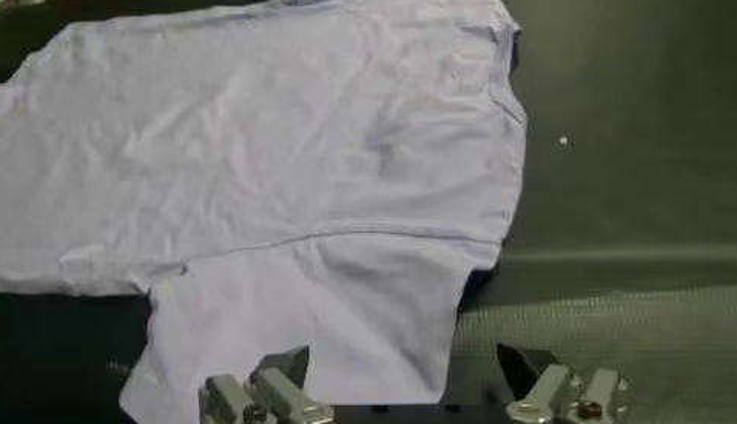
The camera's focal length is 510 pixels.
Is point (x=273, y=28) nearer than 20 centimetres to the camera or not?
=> no
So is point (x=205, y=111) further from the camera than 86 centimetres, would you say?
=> no
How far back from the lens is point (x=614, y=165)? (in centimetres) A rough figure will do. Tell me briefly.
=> Measured from the camera, point (x=614, y=165) is 30 centimetres away.
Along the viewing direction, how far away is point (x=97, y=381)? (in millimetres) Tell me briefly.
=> The depth of point (x=97, y=381) is 254 millimetres.
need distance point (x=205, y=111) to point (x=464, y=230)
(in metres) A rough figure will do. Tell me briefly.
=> The distance of point (x=205, y=111) from point (x=464, y=230) is about 0.24 metres.
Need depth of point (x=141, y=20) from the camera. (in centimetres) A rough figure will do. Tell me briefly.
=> Point (x=141, y=20) is at a depth of 55 centimetres.
